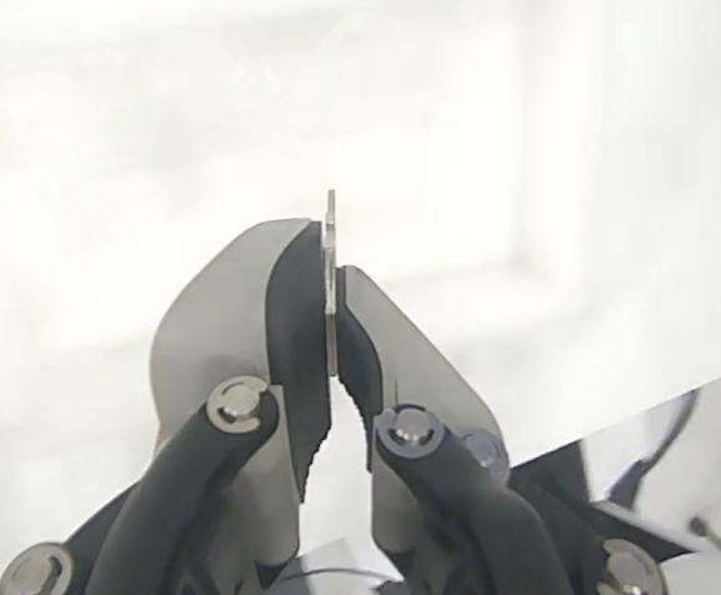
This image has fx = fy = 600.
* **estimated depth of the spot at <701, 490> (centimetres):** 172.0
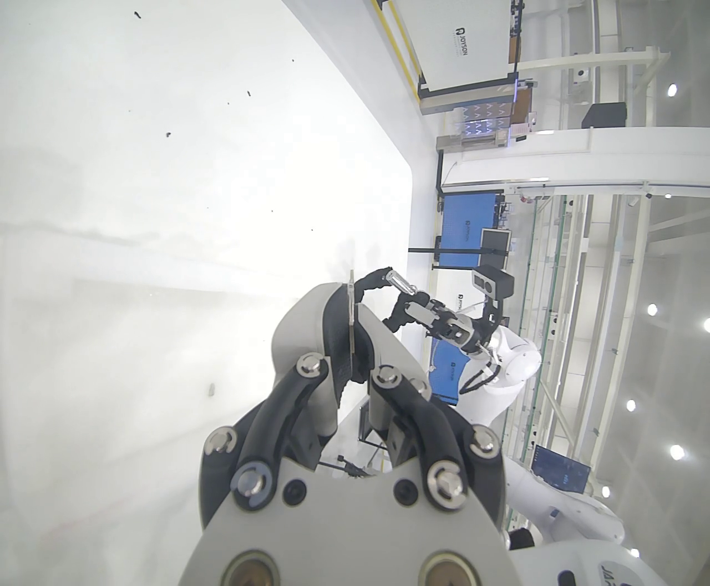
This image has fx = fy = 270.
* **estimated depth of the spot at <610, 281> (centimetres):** 344.8
